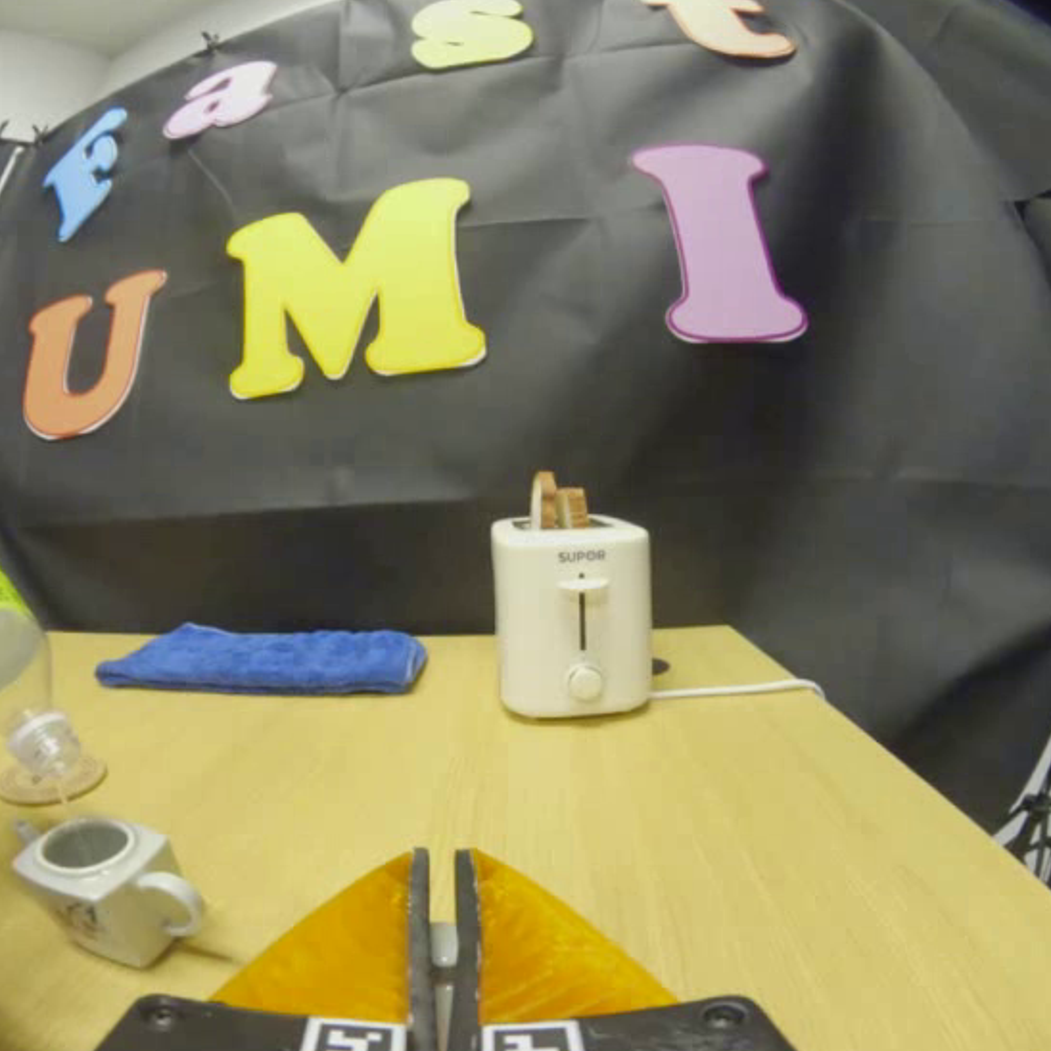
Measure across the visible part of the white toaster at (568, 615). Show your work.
Actual size ≈ 12.5 cm
Edge pixels: (494, 619), (651, 612)
Size in the image = √((651 - 494)² + (619 - 612)²) = 157 px
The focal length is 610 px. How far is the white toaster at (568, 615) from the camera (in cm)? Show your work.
Depth = focal length × actual size / size in the image = 610 × 12.5 / 157 = 48.6 cm
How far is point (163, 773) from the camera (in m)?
0.40
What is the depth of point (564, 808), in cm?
34.4
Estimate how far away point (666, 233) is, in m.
0.55
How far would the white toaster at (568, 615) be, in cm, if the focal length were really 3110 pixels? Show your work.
Depth = focal length × actual size / size in the image = 3110 × 12.5 / 157 = 247.6 cm
